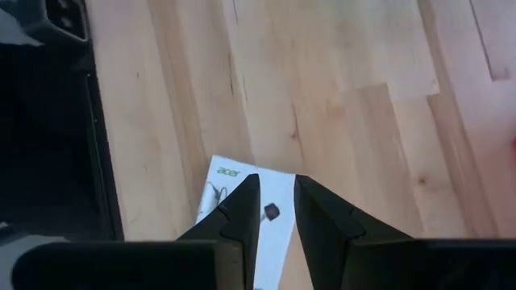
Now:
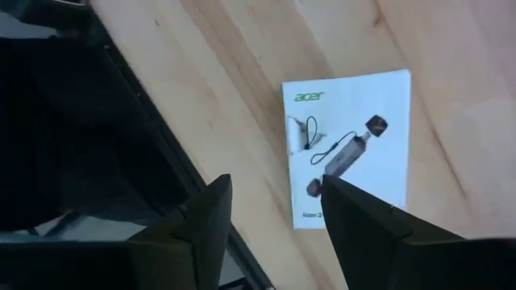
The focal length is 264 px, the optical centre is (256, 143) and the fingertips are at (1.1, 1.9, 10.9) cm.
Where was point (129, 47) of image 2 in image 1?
[106, 84]
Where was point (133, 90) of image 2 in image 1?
[93, 115]
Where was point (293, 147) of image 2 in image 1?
[203, 207]
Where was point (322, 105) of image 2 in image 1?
[236, 181]
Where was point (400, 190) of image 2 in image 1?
[277, 272]
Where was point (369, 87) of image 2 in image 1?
[274, 180]
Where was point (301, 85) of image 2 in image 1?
[226, 161]
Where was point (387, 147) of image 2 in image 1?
[275, 232]
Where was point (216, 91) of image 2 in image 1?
[161, 143]
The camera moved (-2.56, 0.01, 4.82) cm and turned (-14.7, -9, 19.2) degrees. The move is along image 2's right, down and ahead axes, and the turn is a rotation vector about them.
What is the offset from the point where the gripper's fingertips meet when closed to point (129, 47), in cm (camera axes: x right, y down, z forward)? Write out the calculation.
In image 1: (106, 84)
Lens distortion: small
Corrected for the turn = (106, 84) rotated by (14.7, 9, -19.2) degrees = (127, 64)
Parallax in y = 64 - 47 = 17 px
Pixels from centre = 64 - 143 = -79 px
Depth = (focal length * move down - pixels from centre * move ahead) / parallax = (264 * 0.01 - (-79) * 4.82) / 17 = (2.64 - (-380.78)) / 17 = 383.42 / 17 = 22.6 cm
Right of the camera ~ -11.0 cm
Down from the camera ~ -8.3 cm
Offset = (right, down, depth) - fingertips = (-11.0, -8.3, 22.6) - (1.1, 1.9, 10.9) = (-12.1, -10.2, 11.7) cm
Between the fingers? no
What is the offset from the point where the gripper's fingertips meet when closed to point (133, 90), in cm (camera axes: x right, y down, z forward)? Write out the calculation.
In image 1: (93, 115)
Lens distortion: small
Corrected for the turn = (93, 115) rotated by (14.7, 9, -19.2) degrees = (130, 97)
Parallax in y = 97 - 90 = 7 px, too small to triangulate
Estimated depth ~ 23.2 cm
Right of the camera = (x - centre x) * depth / focal length = (133 - 256) * 23.2 / 264 = -10.8 cm
Down from the camera = (y - centre y) * depth / focal length = (90 - 143) * 23.2 / 264 = -4.7 cm
Offset = (right, down, depth) - fingertips = (-10.8, -4.7, 23.2) - (1.1, 1.9, 10.9) = (-11.9, -6.6, 12.3) cm
Between the fingers? no
